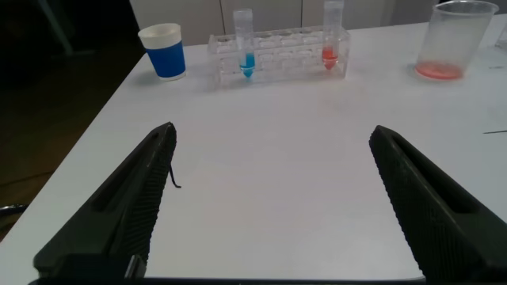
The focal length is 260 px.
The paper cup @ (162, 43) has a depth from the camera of 0.455 m.
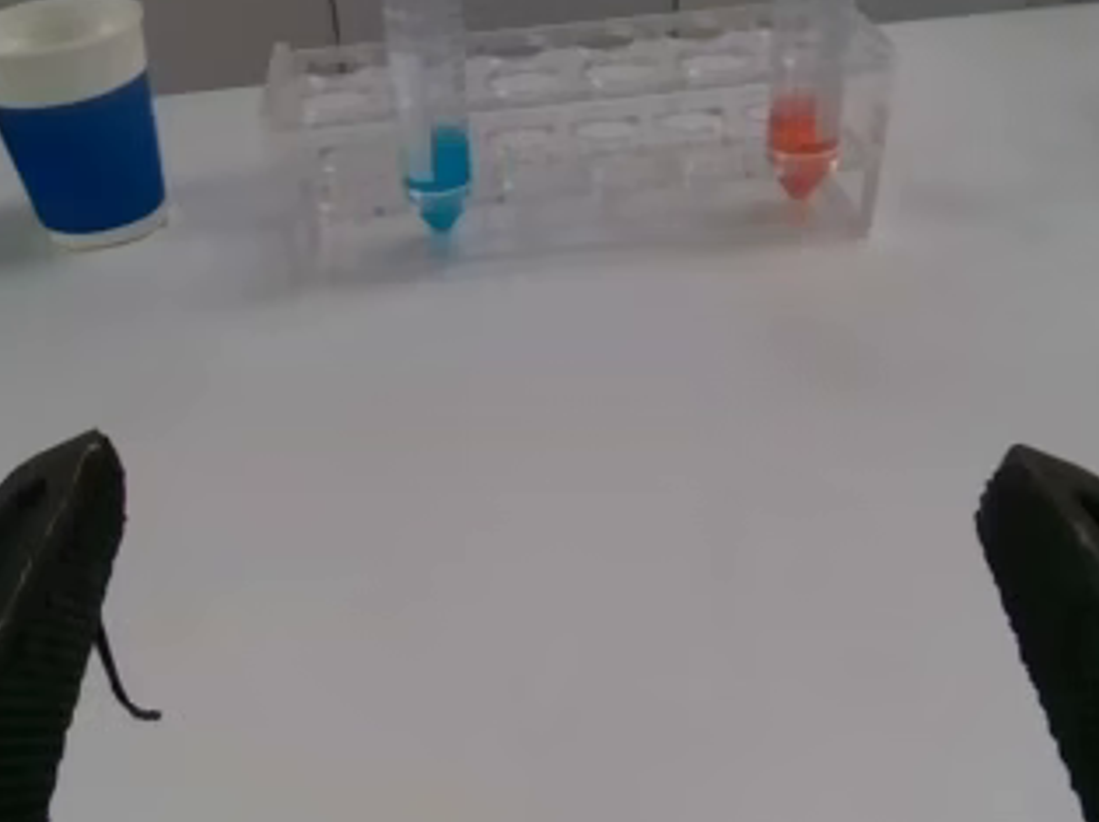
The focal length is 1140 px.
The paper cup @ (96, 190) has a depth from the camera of 0.488 m.
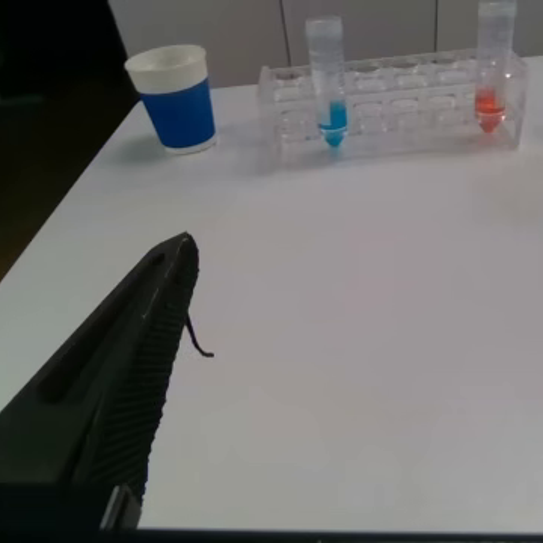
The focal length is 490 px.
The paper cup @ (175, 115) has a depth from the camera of 0.476 m.
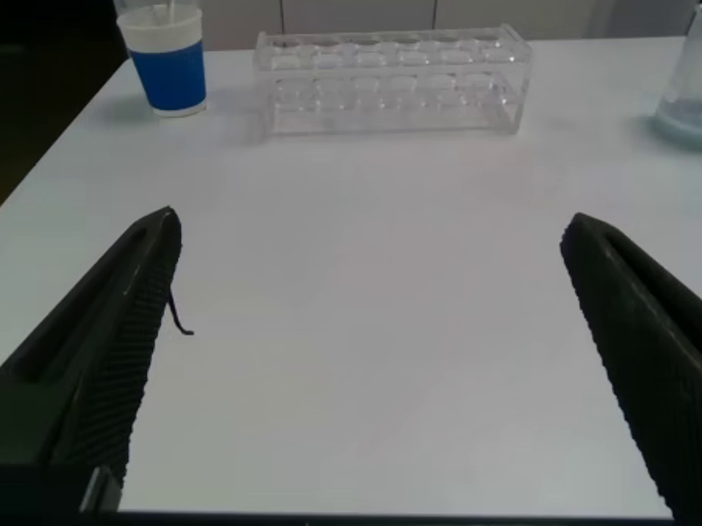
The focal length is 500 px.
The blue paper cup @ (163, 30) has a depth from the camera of 0.444 m.
